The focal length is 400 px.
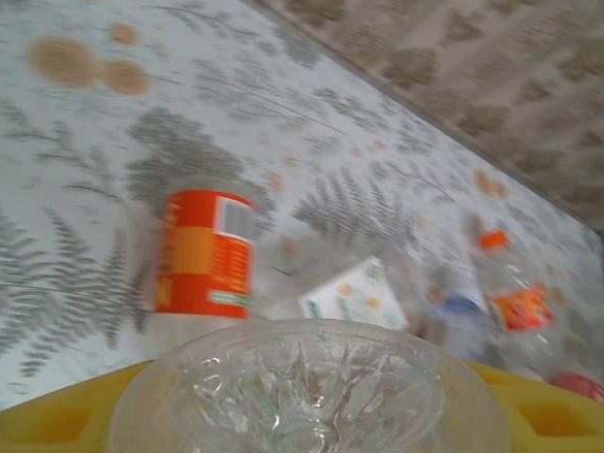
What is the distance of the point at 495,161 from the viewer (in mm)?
611

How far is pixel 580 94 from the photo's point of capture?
1.626 ft

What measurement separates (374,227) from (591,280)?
484mm

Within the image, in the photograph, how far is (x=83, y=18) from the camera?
11.69 inches

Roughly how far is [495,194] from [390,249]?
11.96 inches

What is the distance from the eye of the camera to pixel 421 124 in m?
0.510

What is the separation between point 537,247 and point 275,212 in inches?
17.42

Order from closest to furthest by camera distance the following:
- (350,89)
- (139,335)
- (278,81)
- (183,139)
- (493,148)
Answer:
(139,335) → (183,139) → (278,81) → (350,89) → (493,148)

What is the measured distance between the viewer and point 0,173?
9.40 inches

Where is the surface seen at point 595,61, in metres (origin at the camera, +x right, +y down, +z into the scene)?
(0.328, -0.185, 0.453)

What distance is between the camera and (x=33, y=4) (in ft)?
0.917

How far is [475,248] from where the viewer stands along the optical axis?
49.7 centimetres

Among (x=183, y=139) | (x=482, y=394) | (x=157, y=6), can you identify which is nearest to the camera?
(x=482, y=394)

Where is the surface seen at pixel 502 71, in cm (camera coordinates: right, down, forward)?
(23.8, -18.4, 48.0)

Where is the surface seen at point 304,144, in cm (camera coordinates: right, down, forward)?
(0.2, -7.8, 38.6)

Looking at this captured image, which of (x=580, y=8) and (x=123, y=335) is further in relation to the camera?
(x=580, y=8)

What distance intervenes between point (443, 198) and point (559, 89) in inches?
7.68

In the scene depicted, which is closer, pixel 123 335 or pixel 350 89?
pixel 123 335

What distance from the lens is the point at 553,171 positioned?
639mm

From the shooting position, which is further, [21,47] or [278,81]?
[278,81]

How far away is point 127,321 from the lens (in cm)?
25.4

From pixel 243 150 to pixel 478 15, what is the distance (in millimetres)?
290

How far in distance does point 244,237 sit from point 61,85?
168 millimetres
